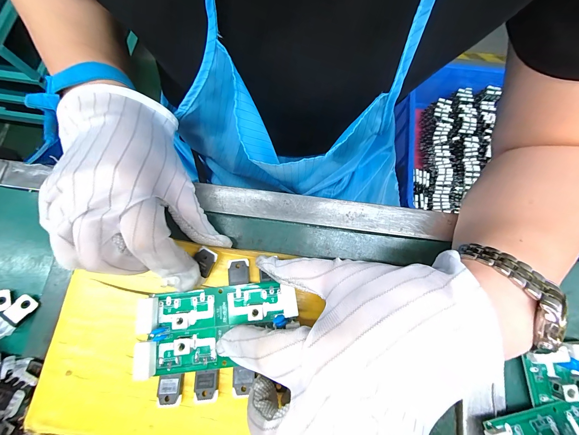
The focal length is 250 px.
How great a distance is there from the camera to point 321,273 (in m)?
0.153

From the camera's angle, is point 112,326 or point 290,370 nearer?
point 290,370

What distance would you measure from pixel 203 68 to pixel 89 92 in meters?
0.085

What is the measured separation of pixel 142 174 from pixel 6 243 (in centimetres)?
17.2

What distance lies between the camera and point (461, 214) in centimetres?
19.4

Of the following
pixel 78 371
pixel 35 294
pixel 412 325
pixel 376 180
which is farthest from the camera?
pixel 376 180

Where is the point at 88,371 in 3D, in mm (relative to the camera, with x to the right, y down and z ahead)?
(-142, 109, 174)

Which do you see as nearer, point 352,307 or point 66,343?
point 352,307

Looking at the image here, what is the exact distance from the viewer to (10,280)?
0.203 metres

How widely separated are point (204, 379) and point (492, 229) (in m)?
0.211

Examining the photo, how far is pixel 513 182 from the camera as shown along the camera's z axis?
175 mm

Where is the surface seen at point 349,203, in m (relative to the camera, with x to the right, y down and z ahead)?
(0.051, -0.012, 0.210)

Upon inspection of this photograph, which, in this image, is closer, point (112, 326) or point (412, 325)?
point (412, 325)

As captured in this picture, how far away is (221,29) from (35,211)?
8.75 inches

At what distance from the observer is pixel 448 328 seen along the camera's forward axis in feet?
0.384

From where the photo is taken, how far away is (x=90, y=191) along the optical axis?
13.9 cm

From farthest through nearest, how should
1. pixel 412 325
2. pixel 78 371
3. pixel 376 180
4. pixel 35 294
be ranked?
pixel 376 180 > pixel 35 294 > pixel 78 371 > pixel 412 325

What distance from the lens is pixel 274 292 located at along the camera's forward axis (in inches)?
7.02

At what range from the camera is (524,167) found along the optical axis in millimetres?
186

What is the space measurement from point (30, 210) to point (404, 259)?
323 mm

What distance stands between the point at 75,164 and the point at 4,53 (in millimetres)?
890

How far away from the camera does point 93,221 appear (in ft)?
0.447

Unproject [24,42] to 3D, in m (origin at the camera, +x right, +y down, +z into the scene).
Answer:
(-0.723, -0.477, 0.671)
